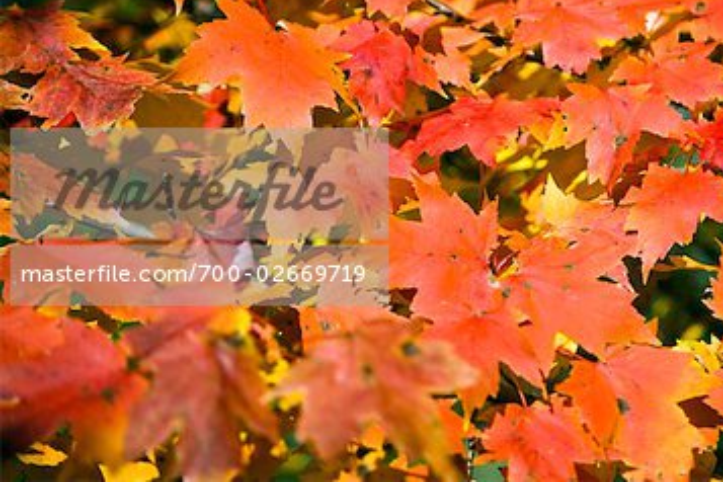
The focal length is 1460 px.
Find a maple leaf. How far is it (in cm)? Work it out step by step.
Position in the image: (264, 65)
Opposite edges: (199, 39), (335, 98)
Span in the image = sqrt((335 - 199)^2 + (98 - 39)^2) = 148 px
True span: about 7.8 cm
Distance = focal length * true span / span in the image = 1460 * 7.8 / 148 = 76.9 cm
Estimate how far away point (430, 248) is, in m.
0.731
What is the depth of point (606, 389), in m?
0.711
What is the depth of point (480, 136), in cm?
80.3
